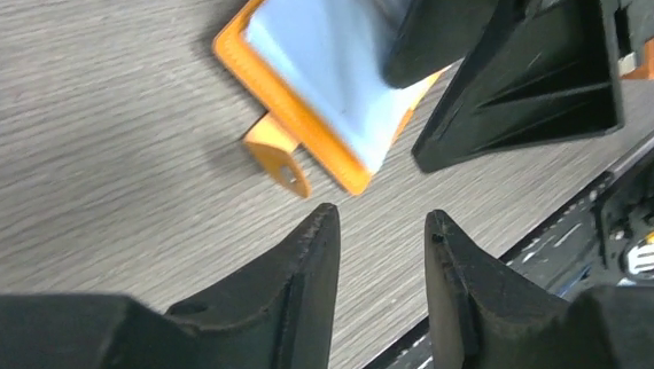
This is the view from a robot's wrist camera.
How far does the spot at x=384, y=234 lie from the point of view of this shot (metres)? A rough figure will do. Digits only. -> 0.27
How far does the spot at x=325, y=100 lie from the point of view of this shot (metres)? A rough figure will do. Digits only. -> 0.22
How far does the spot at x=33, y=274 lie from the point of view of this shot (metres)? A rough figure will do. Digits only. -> 0.19
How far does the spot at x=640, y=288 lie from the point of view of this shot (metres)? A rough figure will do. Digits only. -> 0.03
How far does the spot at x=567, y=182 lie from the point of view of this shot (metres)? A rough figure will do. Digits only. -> 0.37
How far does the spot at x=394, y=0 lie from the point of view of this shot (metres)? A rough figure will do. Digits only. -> 0.24
